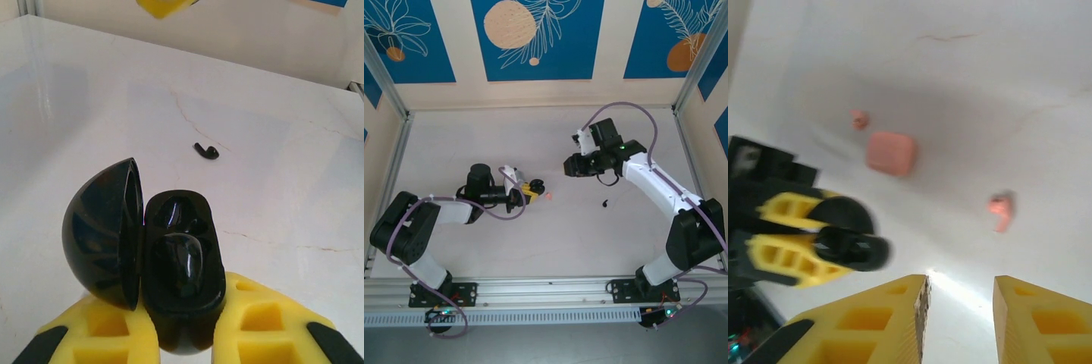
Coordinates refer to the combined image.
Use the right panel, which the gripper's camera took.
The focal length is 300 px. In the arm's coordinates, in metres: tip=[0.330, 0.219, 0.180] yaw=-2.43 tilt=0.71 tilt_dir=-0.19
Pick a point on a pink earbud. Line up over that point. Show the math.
Pink earbud: pixel (1001, 210)
Where the gripper would land: (1055, 237)
Error right in the image ≈ -0.041 m
Error up in the image ≈ 0.021 m
Image right, in the arm's axes = (cos(yaw), sin(yaw)) = (cos(-2.43), sin(-2.43)) = (-0.757, -0.653)
Image up, in the arm's axes = (-sin(yaw), cos(yaw)) = (0.653, -0.757)
Move = error right × image right + error up × image up = -0.041 × (-0.757, -0.653) + 0.021 × (0.653, -0.757) = (0.045, 0.011) m
Goal = tip + move = (0.330, 0.219) + (0.045, 0.011) = (0.375, 0.230) m
Distance to move = √(0.045² + 0.011²) = 0.046 m
Lined up before the move (within 0.02 m)? 0.046 ≥ 0.02, so no
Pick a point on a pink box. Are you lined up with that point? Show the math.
Pink box: pixel (891, 153)
Where the gripper would land: (1055, 237)
Error right in the image ≈ -0.159 m
Error up in the image ≈ 0.078 m
Image right, in the arm's axes = (cos(yaw), sin(yaw)) = (cos(-2.43), sin(-2.43)) = (-0.757, -0.653)
Image up, in the arm's axes = (-sin(yaw), cos(yaw)) = (0.653, -0.757)
Move = error right × image right + error up × image up = -0.159 × (-0.757, -0.653) + 0.078 × (0.653, -0.757) = (0.171, 0.045) m
Goal = tip + move = (0.330, 0.219) + (0.171, 0.045) = (0.501, 0.264) m
Distance to move = √(0.171² + 0.045²) = 0.177 m
Lined up (within 0.02 m)? 0.177 ≥ 0.02, so no
